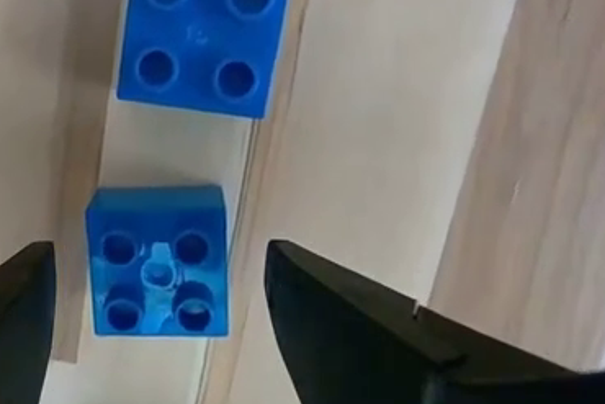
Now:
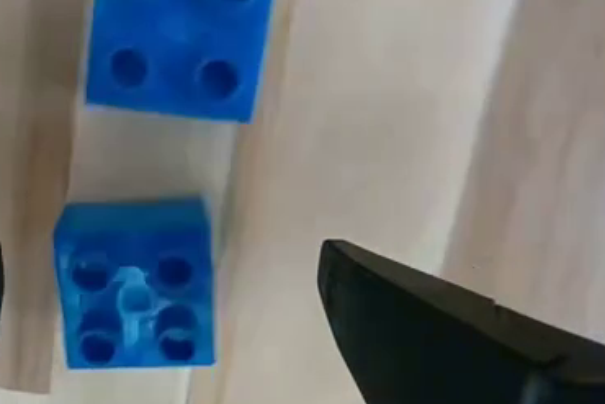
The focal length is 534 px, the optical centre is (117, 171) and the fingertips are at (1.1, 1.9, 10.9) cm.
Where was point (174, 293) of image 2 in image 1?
[192, 269]
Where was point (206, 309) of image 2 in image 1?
[221, 285]
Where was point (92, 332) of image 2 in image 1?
[117, 302]
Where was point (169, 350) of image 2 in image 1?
[186, 321]
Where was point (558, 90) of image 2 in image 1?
[554, 93]
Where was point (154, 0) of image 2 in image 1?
[181, 9]
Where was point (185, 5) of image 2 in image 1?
[208, 14]
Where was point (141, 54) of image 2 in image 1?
[168, 56]
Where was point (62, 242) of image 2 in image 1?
[93, 222]
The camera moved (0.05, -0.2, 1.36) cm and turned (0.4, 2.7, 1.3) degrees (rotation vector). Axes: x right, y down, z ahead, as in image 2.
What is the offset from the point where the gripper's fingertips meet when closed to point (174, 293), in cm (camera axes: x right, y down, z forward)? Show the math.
Same point in image 1: (192, 269)
Lens distortion: small
Without the rotation = (192, 269) rotated by (-0.4, -2.7, -1.3) degrees = (169, 271)
Parallax in y = 271 − 293 = -22 px
Pixels from centre = 271 − 171 = 100 px
Depth = (focal length × move down − pixels from centre × move ahead) / parallax = (534 × (-0.2) − 100 × 1.36) / (-22) = (-106.8 − 136) / (-22) = -242.8 / (-22) = 11.0 cm
Right of the camera = (x − centre x) × depth / focal length = (174 − 117) × 11.0 / 534 = 1.2 cm
Down from the camera = (y − centre y) × depth / focal length = (293 − 171) × 11.0 / 534 = 2.5 cm
From the fingertips = (right, down, depth) − fingertips = (1.2, 2.5, 11.0) − (1.1, 1.9, 10.9) = (0.1, 0.6, 0.1) cm
Would the fingertips close on that exact spot? yes
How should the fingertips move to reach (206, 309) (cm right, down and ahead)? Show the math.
Same point in image 1: (221, 285)
Lens distortion: small
Without the rotation = (221, 285) rotated by (-0.4, -2.7, -1.3) degrees = (198, 286)
Parallax in y = 286 − 309 = -23 px
Pixels from centre = 286 − 171 = 115 px
Depth = (focal length × move down − pixels from centre × move ahead) / parallax = (534 × (-0.2) − 115 × 1.36) / (-23) = (-106.8 − 156.4) / (-23) = -263.2 / (-23) = 11.4 cm
Right of the camera = (x − centre x) × depth / focal length = (206 − 117) × 11.4 / 534 = 1.9 cm
Down from the camera = (y − centre y) × depth / focal length = (309 − 171) × 11.4 / 534 = 2.9 cm
From the fingertips = (right, down, depth) − fingertips = (1.9, 2.9, 11.4) − (1.1, 1.9, 10.9) = (0.8, 1.0, 0.5) cm
Would the fingertips close on that exact spot? maybe
